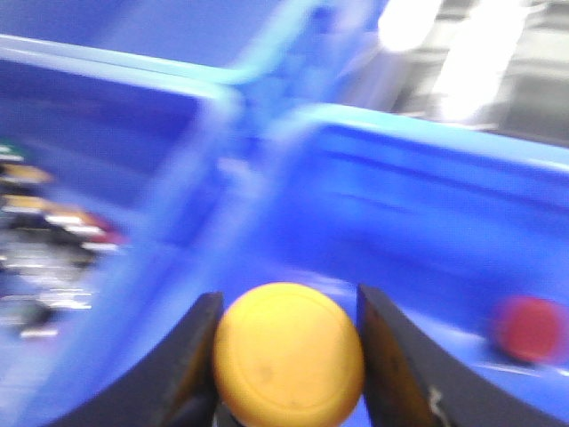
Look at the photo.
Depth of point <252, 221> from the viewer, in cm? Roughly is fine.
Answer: around 23cm
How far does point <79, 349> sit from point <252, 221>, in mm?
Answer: around 112mm
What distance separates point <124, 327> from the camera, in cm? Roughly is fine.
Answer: around 25cm
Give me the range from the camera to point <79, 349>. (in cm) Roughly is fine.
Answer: around 23cm
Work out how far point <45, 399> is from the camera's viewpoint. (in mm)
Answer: around 219mm
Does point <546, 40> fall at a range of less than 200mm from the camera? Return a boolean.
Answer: false
